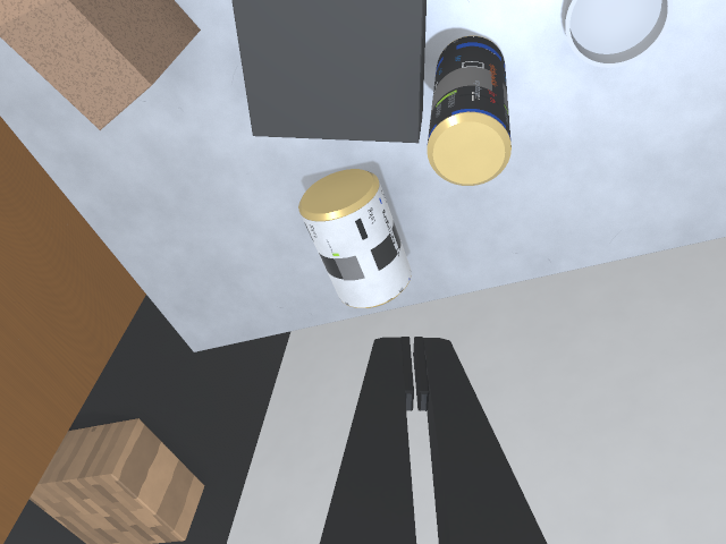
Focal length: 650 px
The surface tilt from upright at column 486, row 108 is 0°.
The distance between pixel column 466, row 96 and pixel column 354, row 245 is 7in.
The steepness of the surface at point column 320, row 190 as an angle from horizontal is 90°.
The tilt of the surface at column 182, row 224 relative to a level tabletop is 0°.
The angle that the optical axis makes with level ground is 49°.
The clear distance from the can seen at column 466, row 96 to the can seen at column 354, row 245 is 3in.
